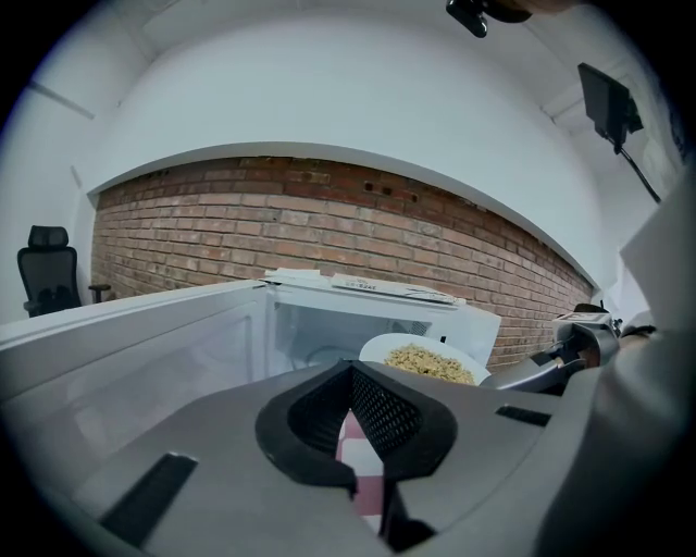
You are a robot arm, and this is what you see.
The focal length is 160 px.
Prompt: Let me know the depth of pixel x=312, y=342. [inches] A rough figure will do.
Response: It's 19 inches away.

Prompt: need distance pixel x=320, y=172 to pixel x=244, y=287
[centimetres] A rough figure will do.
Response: Roughly 59 centimetres in a straight line.

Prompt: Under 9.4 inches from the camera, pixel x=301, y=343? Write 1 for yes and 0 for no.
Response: 0

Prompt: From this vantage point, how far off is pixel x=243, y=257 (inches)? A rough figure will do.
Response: That's 23 inches.

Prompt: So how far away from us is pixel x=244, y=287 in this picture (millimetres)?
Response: Depth: 183 millimetres.

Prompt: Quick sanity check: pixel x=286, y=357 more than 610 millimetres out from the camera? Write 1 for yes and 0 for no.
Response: 0

